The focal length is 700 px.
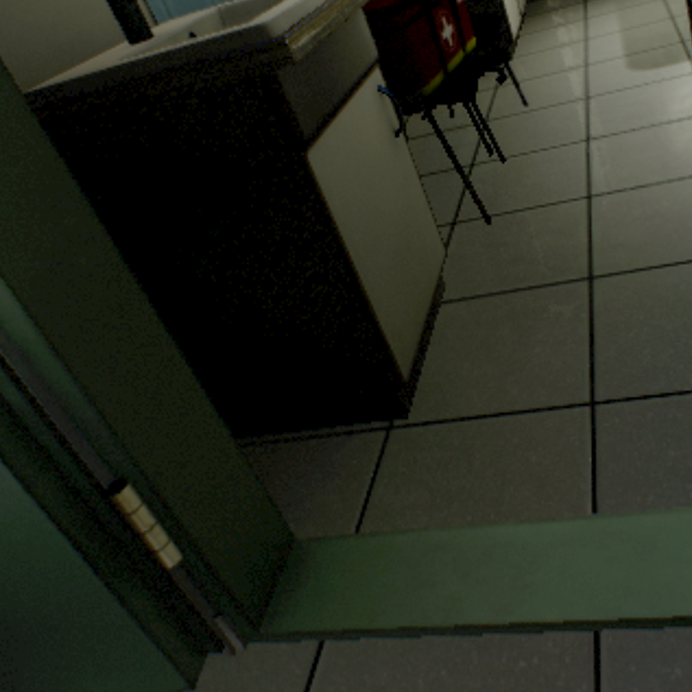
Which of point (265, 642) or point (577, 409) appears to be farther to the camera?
point (577, 409)

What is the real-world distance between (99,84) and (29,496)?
757 millimetres

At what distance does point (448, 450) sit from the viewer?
5.37 ft

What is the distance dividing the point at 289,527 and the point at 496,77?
3.01 meters

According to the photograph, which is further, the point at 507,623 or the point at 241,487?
the point at 241,487

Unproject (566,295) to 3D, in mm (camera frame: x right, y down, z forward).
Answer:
(624, -141, 1897)

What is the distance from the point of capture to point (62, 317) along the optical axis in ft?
3.63

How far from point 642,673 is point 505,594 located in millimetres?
253

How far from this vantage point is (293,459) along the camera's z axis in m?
1.84

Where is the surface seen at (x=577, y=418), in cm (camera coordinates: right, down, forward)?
(52, 16, 154)

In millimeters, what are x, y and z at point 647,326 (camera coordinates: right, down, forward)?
(757, -46, 1668)

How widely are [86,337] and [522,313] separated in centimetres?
117

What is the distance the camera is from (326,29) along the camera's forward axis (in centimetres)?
137

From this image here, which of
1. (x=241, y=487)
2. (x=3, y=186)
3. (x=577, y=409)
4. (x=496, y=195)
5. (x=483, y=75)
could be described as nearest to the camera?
(x=3, y=186)

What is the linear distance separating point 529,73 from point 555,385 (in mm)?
2555

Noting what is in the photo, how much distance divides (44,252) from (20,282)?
0.06 meters

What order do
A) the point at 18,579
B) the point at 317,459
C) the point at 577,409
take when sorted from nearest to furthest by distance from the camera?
the point at 18,579, the point at 577,409, the point at 317,459

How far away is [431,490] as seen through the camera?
5.16 ft

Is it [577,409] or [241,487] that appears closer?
[241,487]

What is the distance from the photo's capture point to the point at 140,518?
1.25 meters

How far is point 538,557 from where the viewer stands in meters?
1.30

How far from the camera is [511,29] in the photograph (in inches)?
148

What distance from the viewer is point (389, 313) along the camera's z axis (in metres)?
1.66
